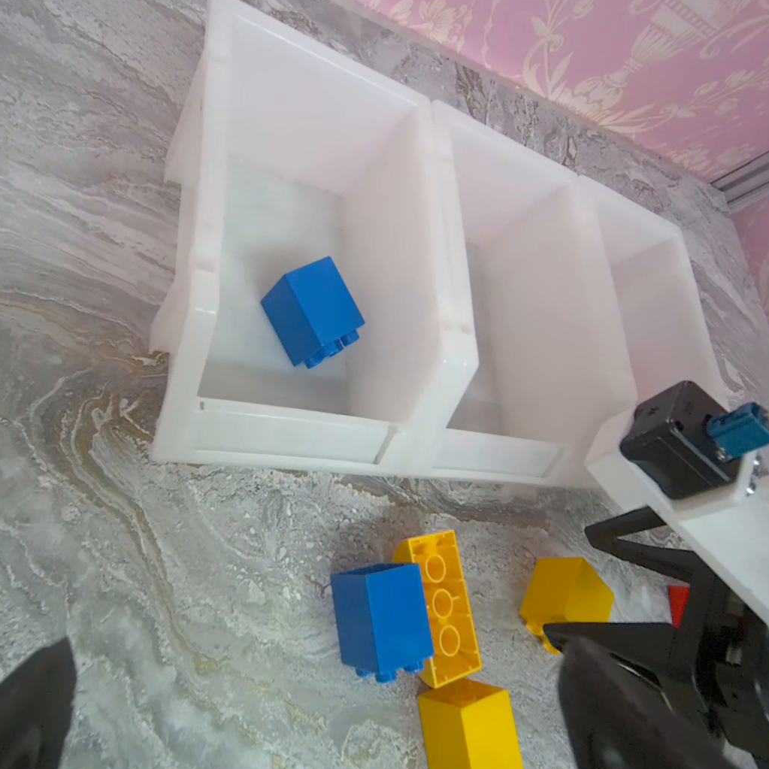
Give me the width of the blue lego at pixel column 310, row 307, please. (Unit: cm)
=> Close to 4.2 centimetres.
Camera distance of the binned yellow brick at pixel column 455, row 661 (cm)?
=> 25.2 centimetres or so.
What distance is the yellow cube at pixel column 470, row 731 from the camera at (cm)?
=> 23.0 centimetres.
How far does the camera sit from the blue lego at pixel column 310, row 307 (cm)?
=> I'd estimate 24.8 centimetres.
